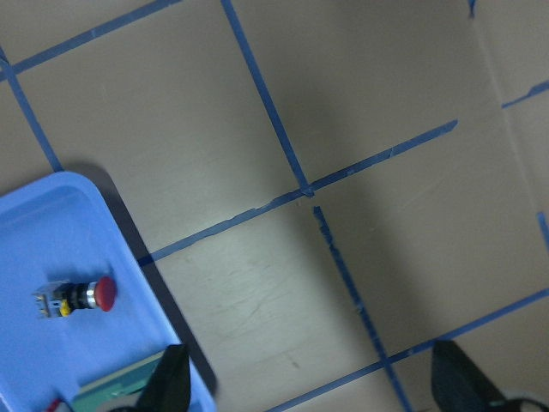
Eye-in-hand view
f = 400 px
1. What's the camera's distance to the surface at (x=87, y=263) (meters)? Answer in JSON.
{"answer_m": 0.444}
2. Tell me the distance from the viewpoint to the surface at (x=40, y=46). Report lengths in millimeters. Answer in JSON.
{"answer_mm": 403}
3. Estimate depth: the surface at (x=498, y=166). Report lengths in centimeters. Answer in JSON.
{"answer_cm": 45.6}
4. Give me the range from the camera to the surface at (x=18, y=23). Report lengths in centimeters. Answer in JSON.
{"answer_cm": 39.7}
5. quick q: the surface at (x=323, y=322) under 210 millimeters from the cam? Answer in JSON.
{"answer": false}
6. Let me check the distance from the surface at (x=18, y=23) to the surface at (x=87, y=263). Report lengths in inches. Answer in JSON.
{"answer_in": 10.0}
